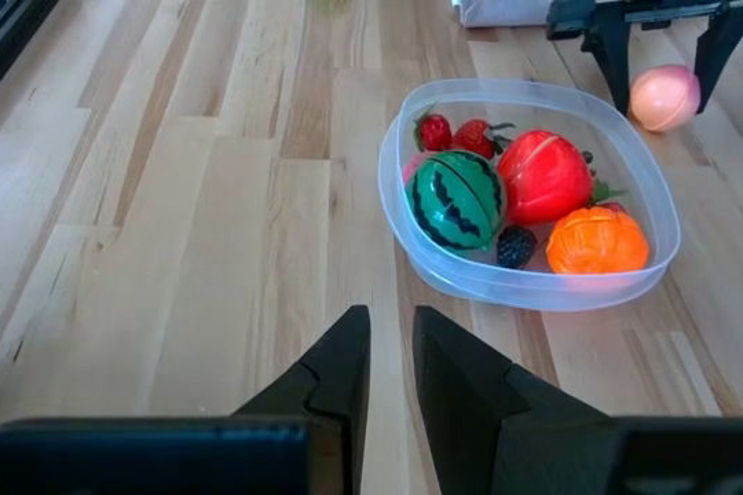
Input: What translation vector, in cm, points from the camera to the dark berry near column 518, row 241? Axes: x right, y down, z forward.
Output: (9.5, -0.6, 26.5)
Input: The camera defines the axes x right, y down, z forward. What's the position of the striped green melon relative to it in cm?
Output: (5.0, -3.3, 23.4)
